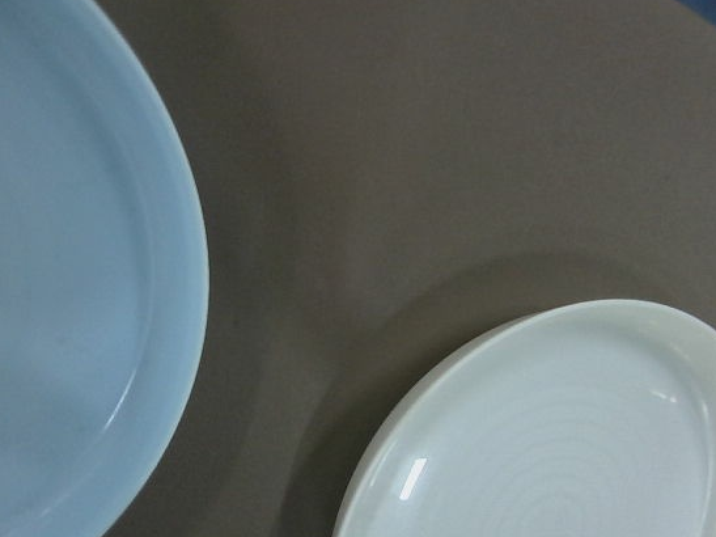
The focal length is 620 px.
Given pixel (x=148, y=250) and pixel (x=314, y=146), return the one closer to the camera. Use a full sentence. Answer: In this photo, of pixel (x=148, y=250) and pixel (x=314, y=146), the one closer to the camera is pixel (x=148, y=250).
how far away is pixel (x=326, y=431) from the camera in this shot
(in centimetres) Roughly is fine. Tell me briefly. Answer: Looking through the camera, pixel (x=326, y=431) is about 19cm away.
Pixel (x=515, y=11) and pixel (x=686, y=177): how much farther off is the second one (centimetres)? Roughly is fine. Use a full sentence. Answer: Subtracting the depth of pixel (x=515, y=11) from that of pixel (x=686, y=177) gives 3cm.
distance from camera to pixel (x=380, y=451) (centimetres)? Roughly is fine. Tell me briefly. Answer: The distance between the lens and pixel (x=380, y=451) is 19cm.
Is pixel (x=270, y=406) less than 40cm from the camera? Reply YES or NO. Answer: YES
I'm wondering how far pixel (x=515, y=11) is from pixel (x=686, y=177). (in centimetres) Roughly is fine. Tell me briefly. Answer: The Euclidean distance from pixel (x=686, y=177) to pixel (x=515, y=11) measures 9cm.
